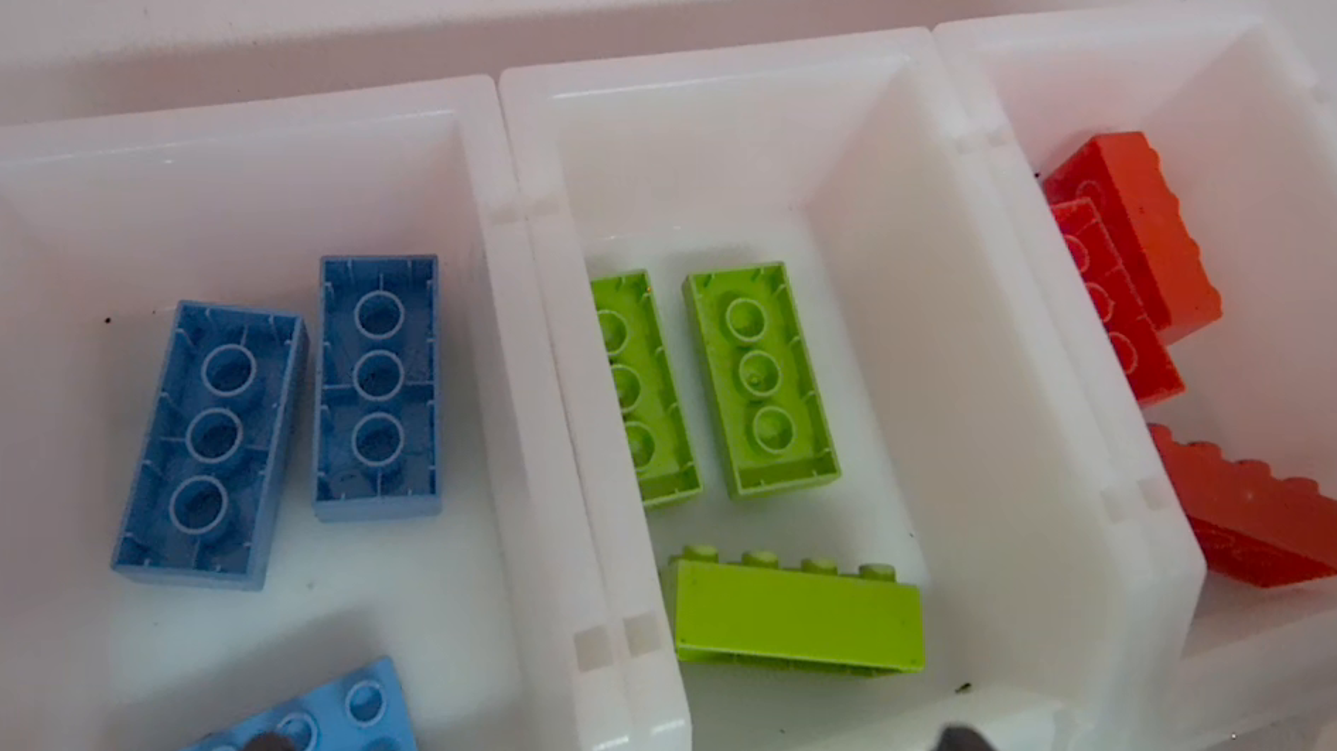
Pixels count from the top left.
To grasp the green brick seen at (742, 304), the gripper must open about 0.03 m.
Judging by eye, the red lego seen at (1271, 528) is 0.27 m from the camera.
